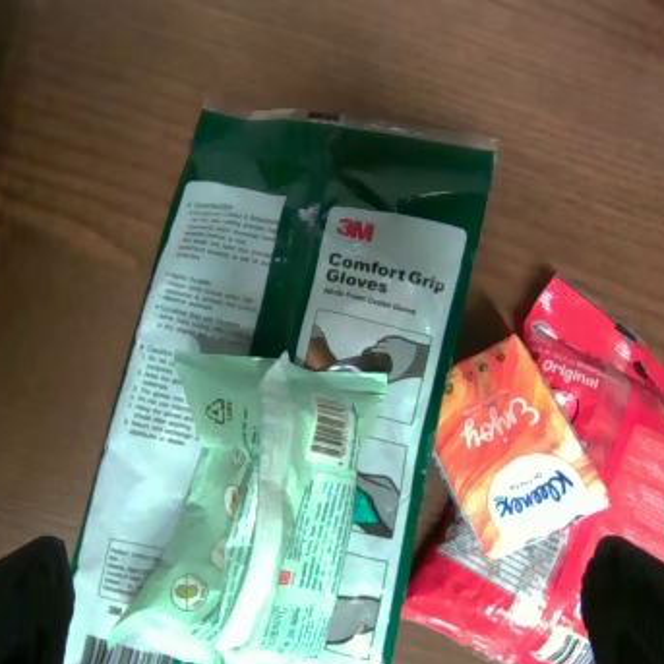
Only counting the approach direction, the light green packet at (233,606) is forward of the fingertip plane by 0.084 metres.
